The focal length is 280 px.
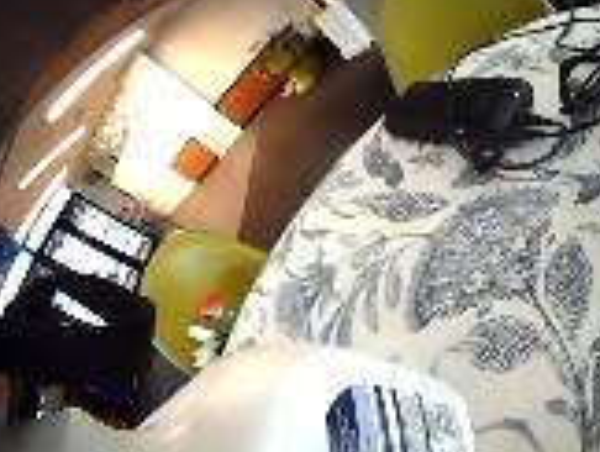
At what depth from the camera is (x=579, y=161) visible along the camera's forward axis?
145mm

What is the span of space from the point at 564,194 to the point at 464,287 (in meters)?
0.104

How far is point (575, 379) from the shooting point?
9.0 cm

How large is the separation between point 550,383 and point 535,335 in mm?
32

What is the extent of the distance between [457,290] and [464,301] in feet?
0.039

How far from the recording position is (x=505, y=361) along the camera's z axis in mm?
130

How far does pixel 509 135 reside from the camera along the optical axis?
193mm

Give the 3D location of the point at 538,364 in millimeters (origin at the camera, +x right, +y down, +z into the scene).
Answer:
(137, 78, 112)

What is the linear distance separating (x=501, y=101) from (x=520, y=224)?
0.112 meters

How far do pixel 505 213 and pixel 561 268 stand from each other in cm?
6.6

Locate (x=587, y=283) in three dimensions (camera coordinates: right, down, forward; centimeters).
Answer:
(17.0, 2.9, 11.0)

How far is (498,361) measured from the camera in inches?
5.26

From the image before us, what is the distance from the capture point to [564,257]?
0.426 ft

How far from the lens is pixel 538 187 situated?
16.8 cm

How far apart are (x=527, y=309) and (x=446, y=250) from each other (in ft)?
0.286

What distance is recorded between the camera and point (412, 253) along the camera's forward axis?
241mm

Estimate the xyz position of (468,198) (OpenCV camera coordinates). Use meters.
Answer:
(0.148, -0.028, 0.222)

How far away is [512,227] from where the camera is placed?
0.173m
